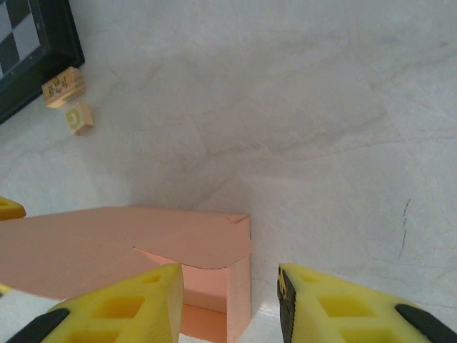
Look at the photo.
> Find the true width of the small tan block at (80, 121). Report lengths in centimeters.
Approximately 3.1 cm
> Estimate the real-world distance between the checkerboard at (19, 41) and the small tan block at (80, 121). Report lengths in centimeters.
Approximately 12.1 cm
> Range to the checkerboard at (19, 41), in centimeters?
Approximately 33.2 cm
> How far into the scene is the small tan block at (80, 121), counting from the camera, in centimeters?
Approximately 33.2 cm
